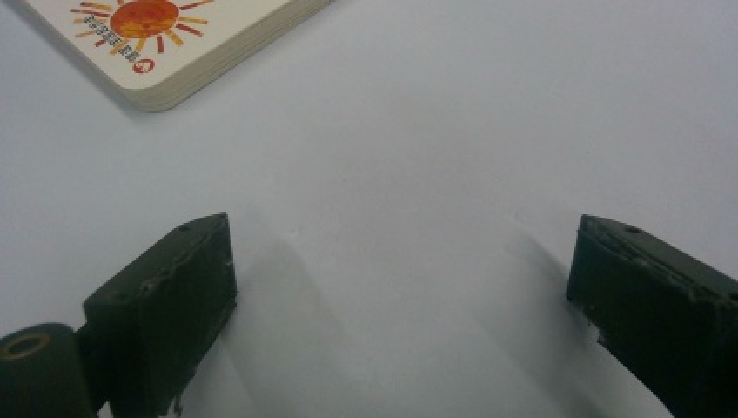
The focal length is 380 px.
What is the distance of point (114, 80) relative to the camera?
119 millimetres

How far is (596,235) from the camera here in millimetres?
79

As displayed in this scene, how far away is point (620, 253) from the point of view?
2.84 inches

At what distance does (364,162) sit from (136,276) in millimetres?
74

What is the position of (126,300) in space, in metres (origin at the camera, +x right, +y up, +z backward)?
(-0.033, -0.013, -0.052)

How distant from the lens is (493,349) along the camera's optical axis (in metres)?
0.093

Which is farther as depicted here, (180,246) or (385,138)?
(385,138)

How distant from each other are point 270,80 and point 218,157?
3.6cm

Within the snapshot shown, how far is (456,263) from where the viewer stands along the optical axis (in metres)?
0.103

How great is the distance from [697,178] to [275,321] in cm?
13.3

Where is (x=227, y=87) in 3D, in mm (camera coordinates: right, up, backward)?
(-50, 43, -133)

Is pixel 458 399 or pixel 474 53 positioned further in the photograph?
pixel 474 53

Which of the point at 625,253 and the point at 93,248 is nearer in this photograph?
the point at 625,253

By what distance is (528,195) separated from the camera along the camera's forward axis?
0.373 ft

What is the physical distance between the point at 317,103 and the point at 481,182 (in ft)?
0.199

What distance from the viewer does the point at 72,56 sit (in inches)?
5.50

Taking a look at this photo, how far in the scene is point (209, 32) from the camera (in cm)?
13.0

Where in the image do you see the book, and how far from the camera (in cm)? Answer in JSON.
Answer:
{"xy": [164, 44], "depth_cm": 12.7}
